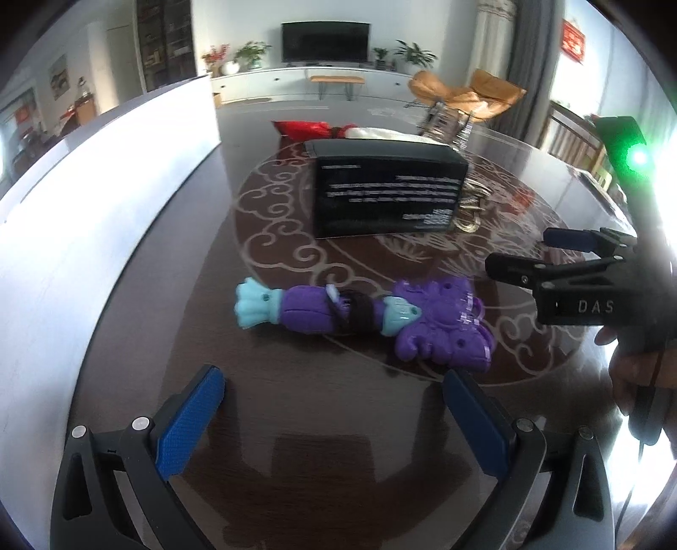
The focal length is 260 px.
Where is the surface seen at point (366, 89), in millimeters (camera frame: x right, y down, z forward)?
(361, -2155, 2142)

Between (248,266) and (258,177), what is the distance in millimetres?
159

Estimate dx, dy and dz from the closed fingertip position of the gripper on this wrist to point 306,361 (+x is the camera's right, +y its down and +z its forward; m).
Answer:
(-0.018, 0.013, 0.042)

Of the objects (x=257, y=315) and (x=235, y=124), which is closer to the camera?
(x=257, y=315)

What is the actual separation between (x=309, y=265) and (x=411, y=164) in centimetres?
12.3

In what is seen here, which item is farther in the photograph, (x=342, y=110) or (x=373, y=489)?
(x=342, y=110)

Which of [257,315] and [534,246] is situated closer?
[257,315]

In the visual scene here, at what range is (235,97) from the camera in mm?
2269

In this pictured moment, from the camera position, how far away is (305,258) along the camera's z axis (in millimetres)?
227

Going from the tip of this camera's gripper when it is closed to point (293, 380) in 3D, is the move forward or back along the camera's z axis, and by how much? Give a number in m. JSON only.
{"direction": "forward", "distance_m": 0.034}

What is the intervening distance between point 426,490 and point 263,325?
0.536ft

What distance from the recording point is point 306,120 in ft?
1.498

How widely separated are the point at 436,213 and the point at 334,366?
0.171m

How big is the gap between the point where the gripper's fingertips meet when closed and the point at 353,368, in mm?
46

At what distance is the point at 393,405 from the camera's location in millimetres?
154

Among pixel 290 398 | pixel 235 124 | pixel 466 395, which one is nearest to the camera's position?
pixel 466 395

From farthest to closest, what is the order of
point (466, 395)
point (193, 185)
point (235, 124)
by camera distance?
point (235, 124) > point (193, 185) > point (466, 395)

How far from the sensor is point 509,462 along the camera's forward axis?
0.065 metres

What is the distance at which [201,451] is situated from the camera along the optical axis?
128 mm

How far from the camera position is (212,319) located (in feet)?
0.614

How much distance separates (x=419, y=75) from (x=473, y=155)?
6.486 ft

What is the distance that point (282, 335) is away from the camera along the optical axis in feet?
0.600

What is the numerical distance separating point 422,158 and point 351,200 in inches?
2.82

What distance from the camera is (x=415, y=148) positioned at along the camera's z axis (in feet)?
0.653

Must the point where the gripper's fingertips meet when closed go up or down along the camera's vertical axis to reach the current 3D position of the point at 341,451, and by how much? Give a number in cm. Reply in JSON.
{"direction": "down", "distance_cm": 6.4}

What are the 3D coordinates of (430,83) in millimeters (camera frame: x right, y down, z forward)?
(825, -1751, 1549)

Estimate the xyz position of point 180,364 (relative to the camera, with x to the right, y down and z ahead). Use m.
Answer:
(-0.112, 0.055, 0.162)
